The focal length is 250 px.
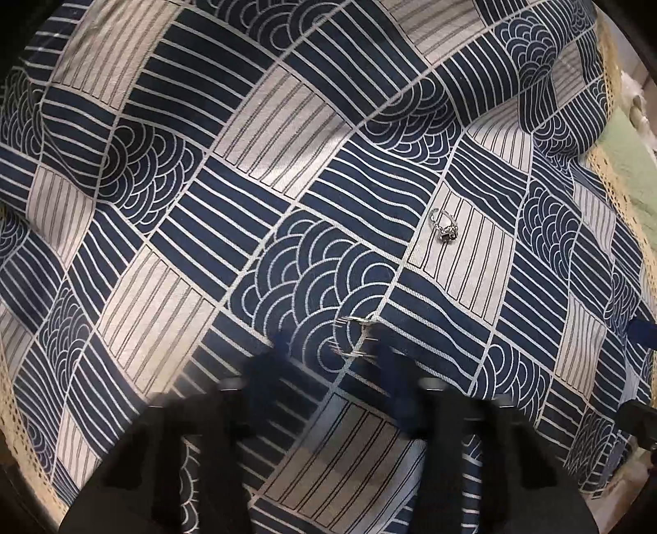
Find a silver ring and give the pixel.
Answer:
(444, 227)

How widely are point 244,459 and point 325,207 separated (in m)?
0.148

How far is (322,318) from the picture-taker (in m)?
0.125

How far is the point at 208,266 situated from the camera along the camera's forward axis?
13.2 cm

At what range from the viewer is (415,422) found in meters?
0.070

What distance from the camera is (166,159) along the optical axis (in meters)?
0.135

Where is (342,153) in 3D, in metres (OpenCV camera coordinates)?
(0.010, -0.081, 0.157)

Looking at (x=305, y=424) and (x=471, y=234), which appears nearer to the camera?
(x=305, y=424)

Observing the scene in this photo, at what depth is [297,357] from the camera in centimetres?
11.8

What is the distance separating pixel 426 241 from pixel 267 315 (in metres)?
0.099

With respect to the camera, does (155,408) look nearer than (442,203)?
Yes

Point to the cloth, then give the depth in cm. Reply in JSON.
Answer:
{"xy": [288, 197], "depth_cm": 14.7}

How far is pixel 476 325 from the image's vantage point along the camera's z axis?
126mm

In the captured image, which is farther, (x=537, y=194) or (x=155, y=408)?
(x=537, y=194)

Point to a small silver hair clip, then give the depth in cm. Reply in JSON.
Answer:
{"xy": [356, 336], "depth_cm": 12.3}

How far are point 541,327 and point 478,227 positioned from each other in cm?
8.6

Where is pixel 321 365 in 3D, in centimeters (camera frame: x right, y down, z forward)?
(-0.3, 4.5, 11.8)

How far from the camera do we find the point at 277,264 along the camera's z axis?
5.26 inches

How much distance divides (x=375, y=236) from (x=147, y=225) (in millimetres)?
150

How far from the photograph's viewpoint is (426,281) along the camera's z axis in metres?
0.133
